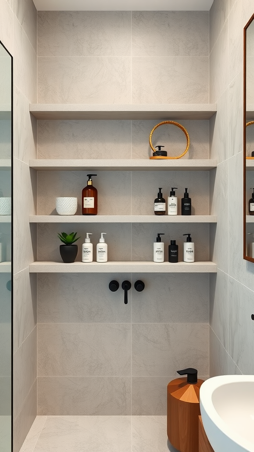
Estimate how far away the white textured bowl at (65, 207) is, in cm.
214.3
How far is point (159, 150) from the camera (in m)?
2.150
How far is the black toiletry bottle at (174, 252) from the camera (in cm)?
216.4
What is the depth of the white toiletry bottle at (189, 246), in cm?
217.0
